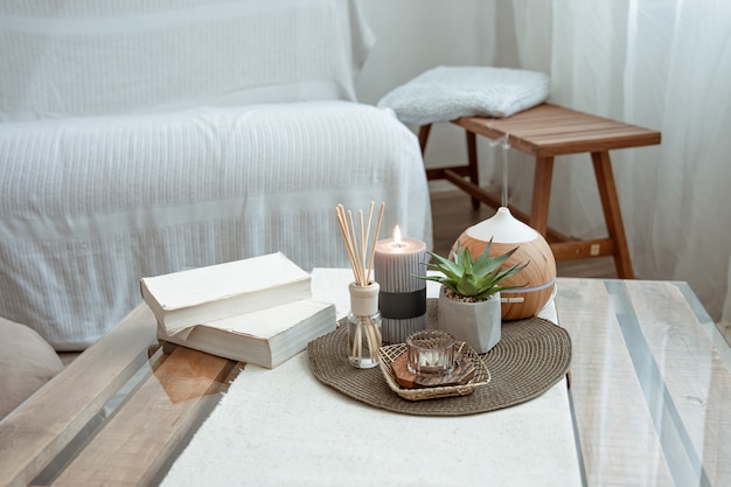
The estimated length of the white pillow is 0.45 meters.
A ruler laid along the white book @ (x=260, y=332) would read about 0.25 meters.
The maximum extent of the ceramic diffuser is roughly 0.15 meters.
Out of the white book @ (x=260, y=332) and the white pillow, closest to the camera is the white book.
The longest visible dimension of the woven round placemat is 0.34 meters.
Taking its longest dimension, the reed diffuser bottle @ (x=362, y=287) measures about 0.21 meters.
